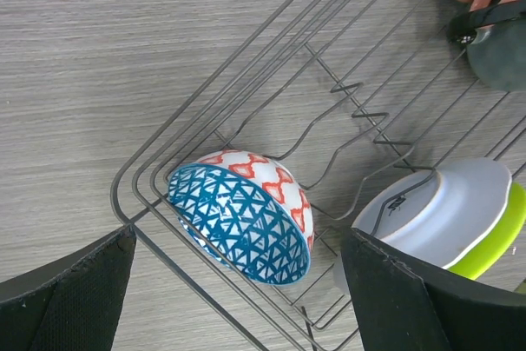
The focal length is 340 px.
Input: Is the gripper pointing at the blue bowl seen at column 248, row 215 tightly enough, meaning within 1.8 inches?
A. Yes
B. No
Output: B
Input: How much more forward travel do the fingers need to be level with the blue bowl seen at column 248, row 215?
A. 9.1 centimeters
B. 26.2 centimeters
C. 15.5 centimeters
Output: A
